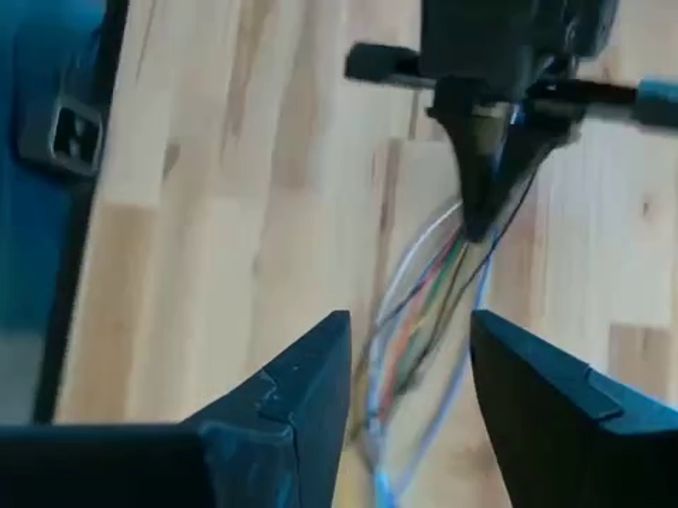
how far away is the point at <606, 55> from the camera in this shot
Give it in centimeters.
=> roughly 34.0cm
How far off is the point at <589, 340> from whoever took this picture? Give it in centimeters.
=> roughly 31.4cm
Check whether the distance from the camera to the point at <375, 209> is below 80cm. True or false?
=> true
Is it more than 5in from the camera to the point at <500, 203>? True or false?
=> true
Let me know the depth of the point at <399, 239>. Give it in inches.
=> roughly 13.5in
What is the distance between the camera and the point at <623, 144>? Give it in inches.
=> roughly 13.0in
